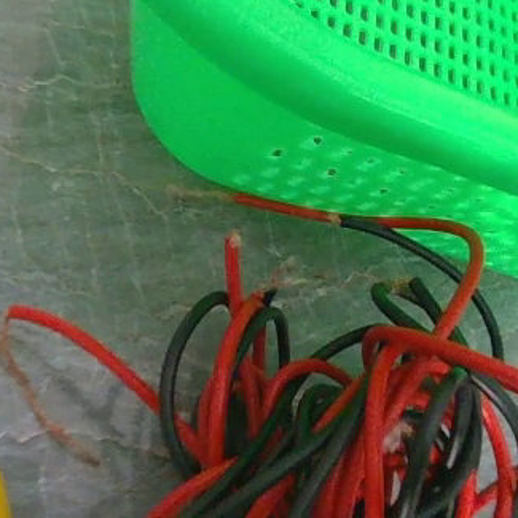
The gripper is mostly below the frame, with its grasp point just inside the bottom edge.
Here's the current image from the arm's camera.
| delta to the green basket seen at (423, 56) (gripper frame) | Right 6.0 cm, up 4.0 cm, forward 18.1 cm |
